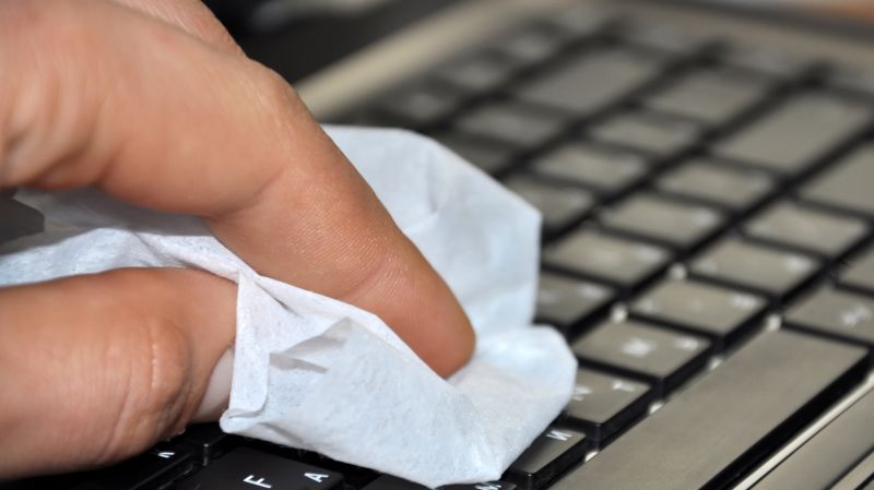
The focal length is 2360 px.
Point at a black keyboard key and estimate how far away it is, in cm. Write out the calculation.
Pixel: (591, 80)
Edges: (519, 97), (661, 62)
Span in the image = √((661 − 519)² + (97 − 62)²) = 146 px
True span ≈ 2.4 cm
Depth = focal length × true span / span in the image = 2360 × 2.4 / 146 = 38.8 cm
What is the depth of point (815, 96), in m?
0.382
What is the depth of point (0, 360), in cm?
25.0
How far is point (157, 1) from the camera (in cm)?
26.7
